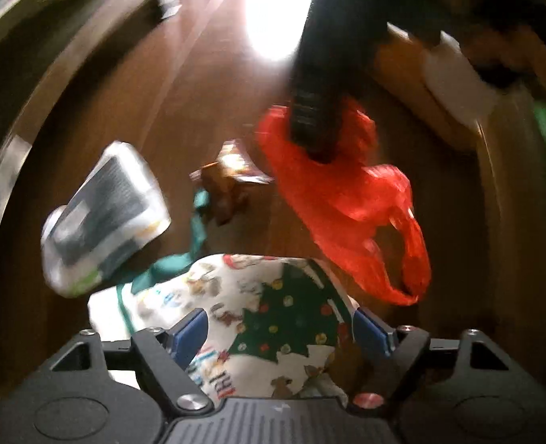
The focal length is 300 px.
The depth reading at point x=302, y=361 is 7.7 inches.
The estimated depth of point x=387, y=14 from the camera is 3.8 inches.
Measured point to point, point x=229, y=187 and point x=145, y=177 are 3.1 inches apart.
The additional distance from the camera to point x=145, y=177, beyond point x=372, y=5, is 6.5 inches.
